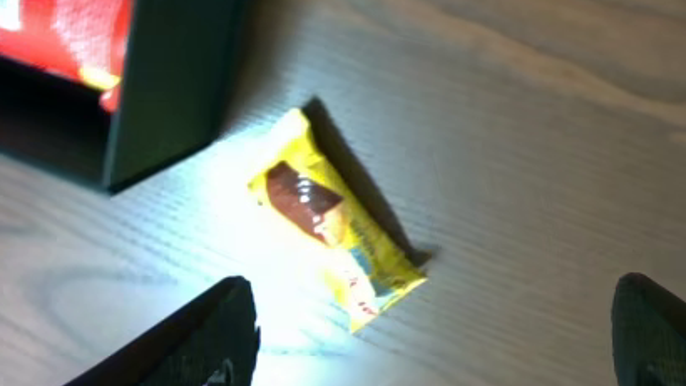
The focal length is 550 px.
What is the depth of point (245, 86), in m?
0.285
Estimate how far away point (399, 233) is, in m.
0.290
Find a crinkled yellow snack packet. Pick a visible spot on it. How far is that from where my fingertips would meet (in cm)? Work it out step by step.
Where the fingertips would meet: pixel (425, 318), depth ~ 9.5 cm
Crinkled yellow snack packet: pixel (300, 189), depth ~ 27.2 cm
Forward = object depth - fingertip depth = 27.2 - 9.5 = 17.7 cm
Right of the fingertips ~ -6.3 cm
Down from the fingertips ~ 0.0 cm
Distance = sqrt(forward**2 + right**2 + down**2) = sqrt(17.7**2 + (-6.3)**2 + 0.0**2) = 18.8 cm
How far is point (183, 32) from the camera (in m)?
0.232
